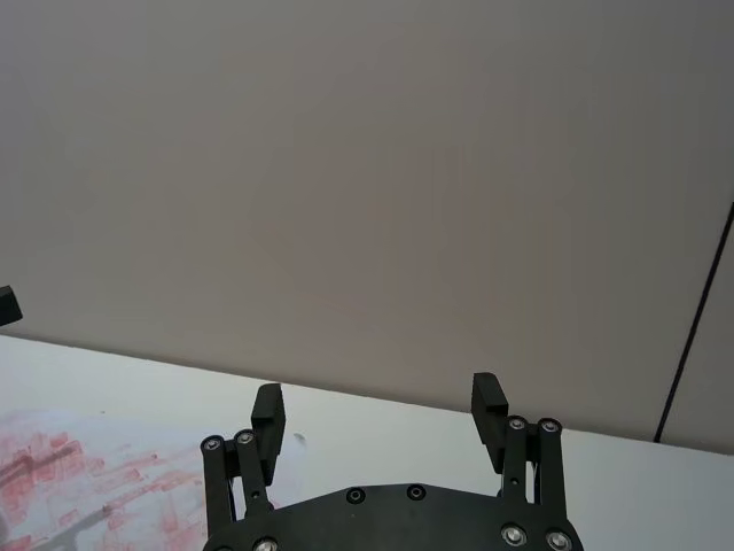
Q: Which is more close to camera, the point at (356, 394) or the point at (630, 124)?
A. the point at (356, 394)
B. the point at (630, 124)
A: B
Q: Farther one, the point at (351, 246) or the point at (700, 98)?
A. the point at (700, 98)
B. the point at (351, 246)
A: B
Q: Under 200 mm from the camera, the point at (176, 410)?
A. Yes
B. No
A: B
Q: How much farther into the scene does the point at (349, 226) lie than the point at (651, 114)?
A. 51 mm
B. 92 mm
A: B
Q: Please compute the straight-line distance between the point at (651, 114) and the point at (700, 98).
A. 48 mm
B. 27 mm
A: B
